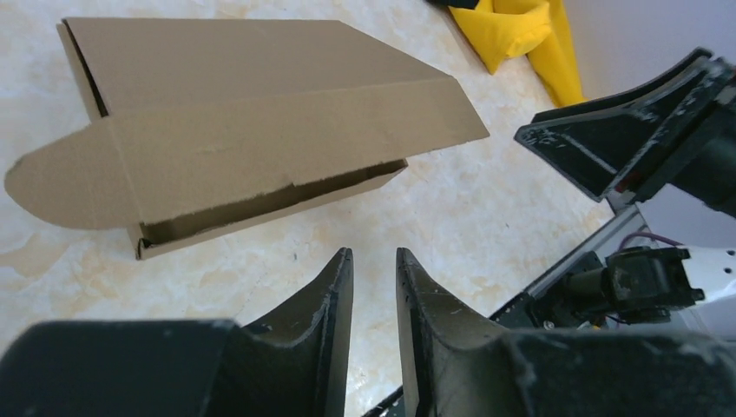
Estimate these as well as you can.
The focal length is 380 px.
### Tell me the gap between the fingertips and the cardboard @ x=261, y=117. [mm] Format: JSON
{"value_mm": 115}

